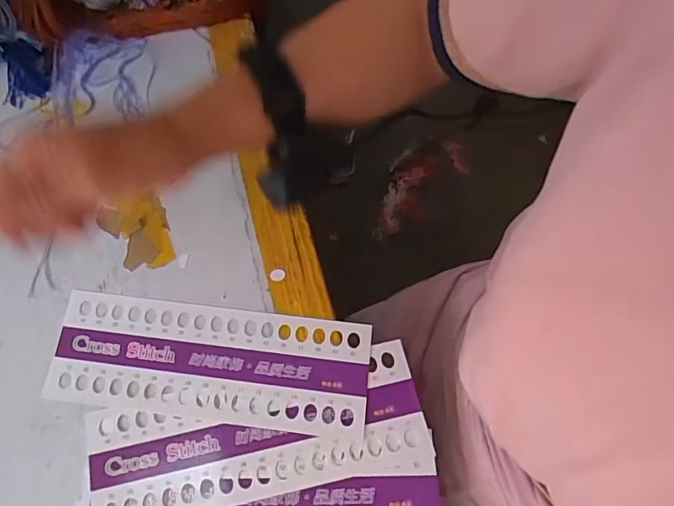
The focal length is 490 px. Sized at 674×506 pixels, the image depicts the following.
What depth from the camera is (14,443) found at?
1.130ft

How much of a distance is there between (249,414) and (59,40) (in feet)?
1.282

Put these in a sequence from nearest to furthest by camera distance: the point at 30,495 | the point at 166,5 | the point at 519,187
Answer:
1. the point at 30,495
2. the point at 166,5
3. the point at 519,187

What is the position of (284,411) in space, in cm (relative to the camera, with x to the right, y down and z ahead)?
(-3.9, 11.7, 36.0)

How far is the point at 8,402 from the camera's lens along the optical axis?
1.158 ft

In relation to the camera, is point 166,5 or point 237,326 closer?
point 237,326

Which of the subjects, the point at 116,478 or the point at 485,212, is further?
the point at 485,212

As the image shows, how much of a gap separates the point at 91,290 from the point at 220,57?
257 millimetres

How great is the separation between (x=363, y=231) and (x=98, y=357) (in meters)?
0.897

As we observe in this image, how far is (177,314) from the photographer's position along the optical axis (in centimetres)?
38.3

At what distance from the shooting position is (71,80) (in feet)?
1.503

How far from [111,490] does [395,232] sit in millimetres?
893

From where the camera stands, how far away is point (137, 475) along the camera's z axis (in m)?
0.338

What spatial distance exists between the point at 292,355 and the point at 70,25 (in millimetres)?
375

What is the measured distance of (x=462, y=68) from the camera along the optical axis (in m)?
0.308

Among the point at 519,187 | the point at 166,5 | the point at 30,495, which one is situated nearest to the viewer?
the point at 30,495

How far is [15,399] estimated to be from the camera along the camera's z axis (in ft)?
1.162

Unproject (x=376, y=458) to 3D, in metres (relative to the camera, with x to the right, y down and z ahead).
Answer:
(0.027, 0.145, 0.351)

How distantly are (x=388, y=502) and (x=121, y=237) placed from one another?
0.292m

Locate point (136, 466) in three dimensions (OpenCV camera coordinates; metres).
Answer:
(-0.143, 0.152, 0.341)

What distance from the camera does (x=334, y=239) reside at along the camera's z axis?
3.916ft

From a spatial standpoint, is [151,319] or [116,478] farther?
[151,319]

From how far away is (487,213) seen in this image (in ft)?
3.820
